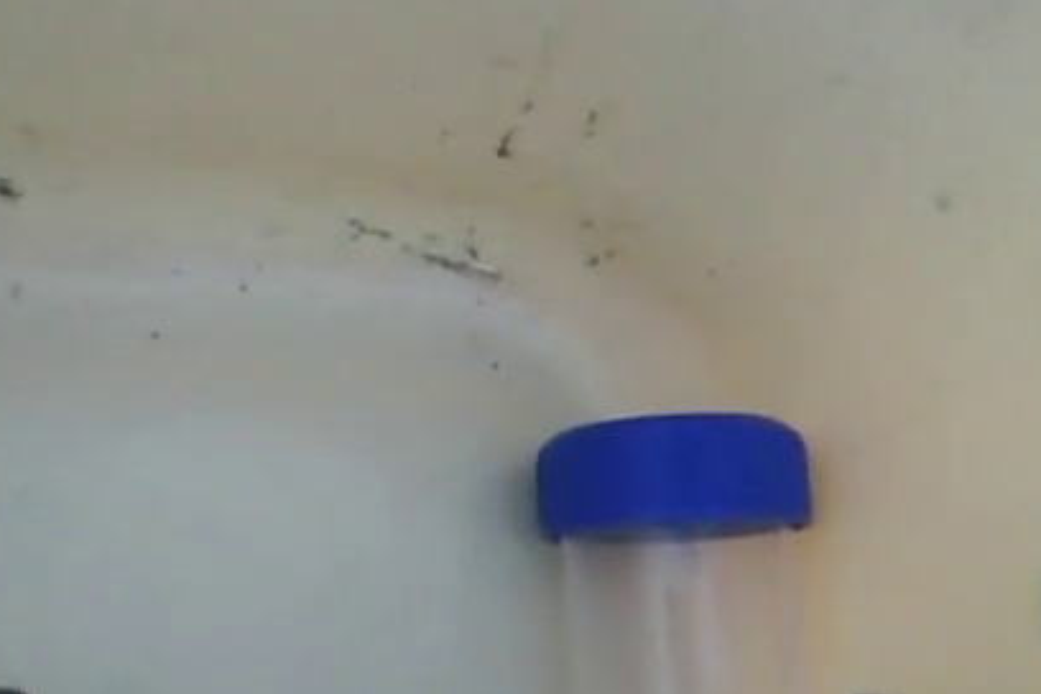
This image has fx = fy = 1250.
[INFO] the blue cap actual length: 33 mm
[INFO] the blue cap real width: 16 mm
